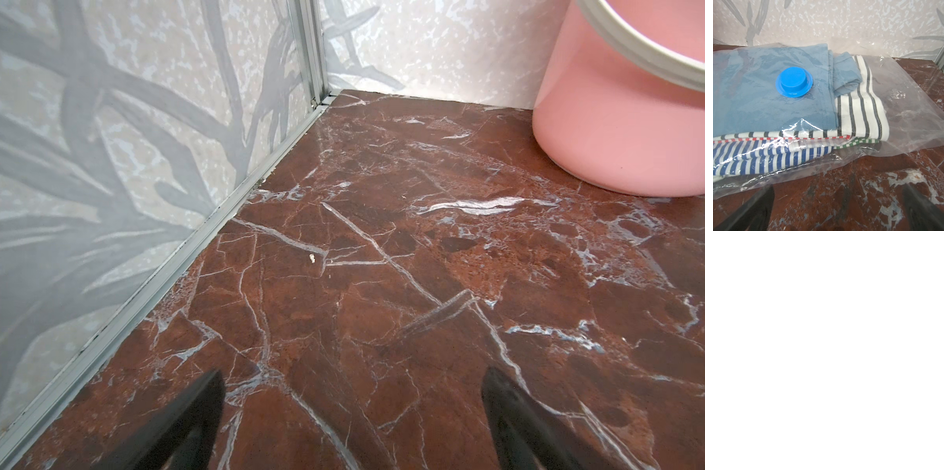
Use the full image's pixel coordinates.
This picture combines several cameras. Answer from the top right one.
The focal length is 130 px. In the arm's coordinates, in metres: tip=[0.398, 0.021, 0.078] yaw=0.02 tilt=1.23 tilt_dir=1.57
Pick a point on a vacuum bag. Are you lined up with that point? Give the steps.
Vacuum bag: pixel (905, 112)
Spot straight below the gripper: (834, 210)
Offset right in the image: about 0.134 m
Offset up in the image: about 0.151 m
Image right, in the arm's axes = (cos(yaw), sin(yaw)) = (cos(0.02), sin(0.02)) = (1.000, 0.020)
Image up, in the arm's axes = (-sin(yaw), cos(yaw)) = (-0.020, 1.000)
Move = offset right * image right + offset up * image up = 0.134 * (1.000, 0.020) + 0.151 * (-0.020, 1.000) = (0.131, 0.154) m
Goal = tip + move = (0.398, 0.021) + (0.131, 0.154) = (0.529, 0.175) m
Distance to move = sqrt(0.131^2 + 0.154^2) = 0.202 m
Lined up (within 0.02 m)? 0.202 >= 0.02, so no
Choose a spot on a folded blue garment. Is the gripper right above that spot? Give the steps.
Folded blue garment: pixel (736, 95)
Spot straight below the gripper: (834, 210)
Offset right in the image: about -0.148 m
Offset up in the image: about 0.120 m
Image right, in the arm's axes = (cos(yaw), sin(yaw)) = (cos(0.02), sin(0.02)) = (1.000, 0.020)
Image up, in the arm's axes = (-sin(yaw), cos(yaw)) = (-0.020, 1.000)
Move = offset right * image right + offset up * image up = -0.148 * (1.000, 0.020) + 0.120 * (-0.020, 1.000) = (-0.150, 0.117) m
Goal = tip + move = (0.398, 0.021) + (-0.150, 0.117) = (0.248, 0.138) m
Distance to move = sqrt((-0.150)^2 + 0.117^2) = 0.190 m
Lined up (within 0.02 m)? 0.190 >= 0.02, so no
